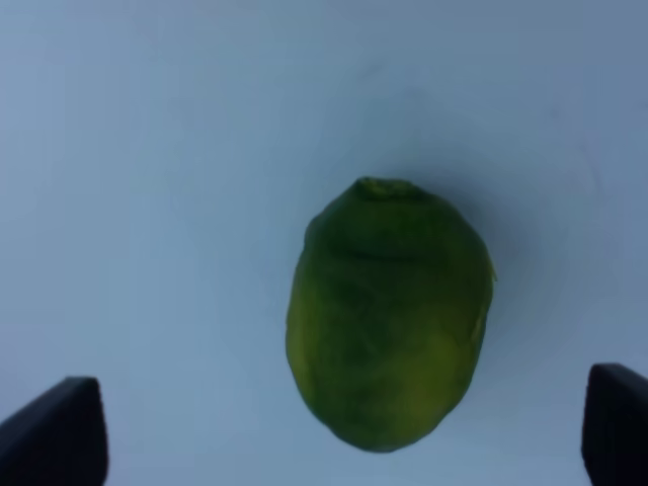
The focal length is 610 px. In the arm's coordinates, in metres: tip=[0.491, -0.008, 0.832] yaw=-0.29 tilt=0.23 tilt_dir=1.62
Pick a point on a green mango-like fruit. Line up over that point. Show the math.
Green mango-like fruit: pixel (390, 299)
Spot straight below the gripper: (352, 330)
Gap right in the picture: about 0.010 m
Gap up in the picture: about 0.008 m
Picture right, in the arm's axes = (cos(yaw), sin(yaw)) = (cos(-0.29), sin(-0.29)) = (0.958, -0.286)
Picture up, in the arm's axes = (-sin(yaw), cos(yaw)) = (0.286, 0.958)
Move = gap right * picture right + gap up * picture up = 0.010 * (0.958, -0.286) + 0.008 * (0.286, 0.958) = (0.012, 0.005) m
Target = tip + move = (0.491, -0.008) + (0.012, 0.005) = (0.503, -0.003) m
Distance to move = sqrt(0.012^2 + 0.005^2) = 0.013 m
Already lined up (within 0.02 m)? 0.013 < 0.02, so yes
